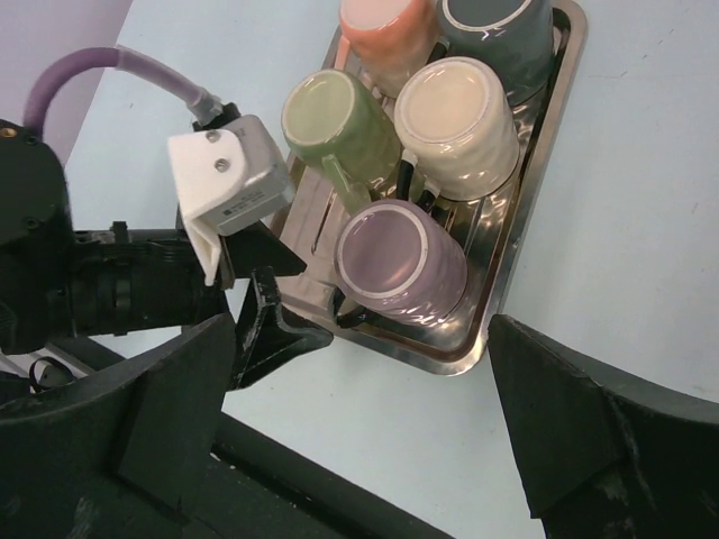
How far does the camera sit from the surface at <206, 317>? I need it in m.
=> 0.248 metres.
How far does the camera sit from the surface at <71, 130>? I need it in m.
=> 0.700 metres.
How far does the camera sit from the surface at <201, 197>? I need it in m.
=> 0.191 metres.
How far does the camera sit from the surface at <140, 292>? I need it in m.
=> 0.226 metres.
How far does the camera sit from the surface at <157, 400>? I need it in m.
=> 0.093 metres.
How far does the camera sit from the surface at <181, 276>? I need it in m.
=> 0.236 metres.
